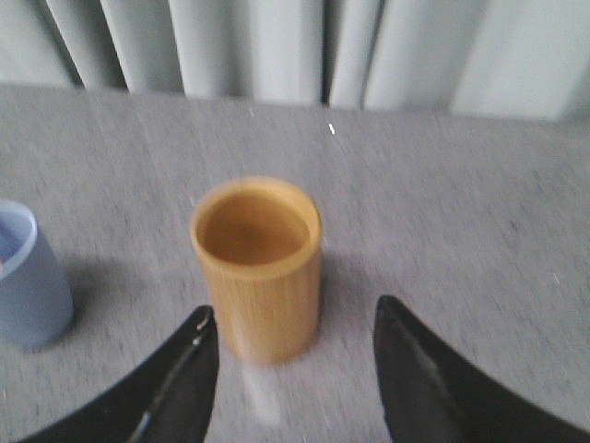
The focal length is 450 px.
Q: If the wrist camera rolled 180 degrees about its lens axis, on which side of the blue cup would the bamboo cylinder near <256, 225> appear, left or right?
A: Left.
Q: Nudging the blue cup sideways with fingers on its left side in the camera's view: toward the gripper or away from the gripper?
A: Toward the gripper.
